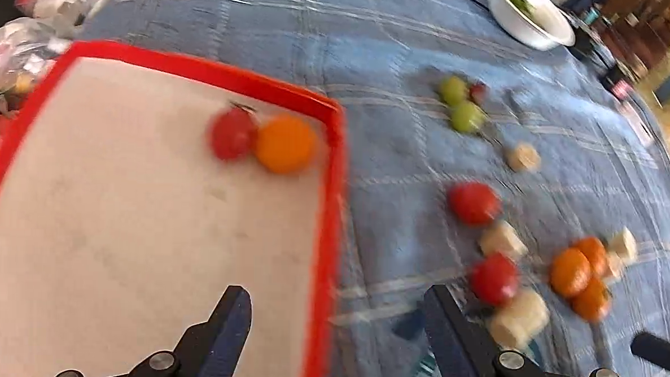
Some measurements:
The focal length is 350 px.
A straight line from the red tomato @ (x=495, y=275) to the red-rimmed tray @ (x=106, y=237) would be 23 cm long.
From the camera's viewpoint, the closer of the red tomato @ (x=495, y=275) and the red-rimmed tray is the red-rimmed tray.
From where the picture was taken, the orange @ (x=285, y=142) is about 20 cm away.
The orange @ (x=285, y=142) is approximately 3 cm in width.
